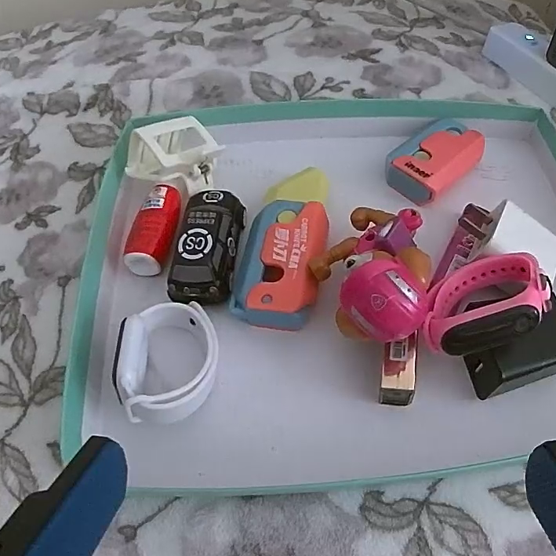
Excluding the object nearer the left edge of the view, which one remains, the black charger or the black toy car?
the black charger
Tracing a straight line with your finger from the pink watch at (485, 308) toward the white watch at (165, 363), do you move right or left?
left
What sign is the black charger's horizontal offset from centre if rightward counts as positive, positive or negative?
positive
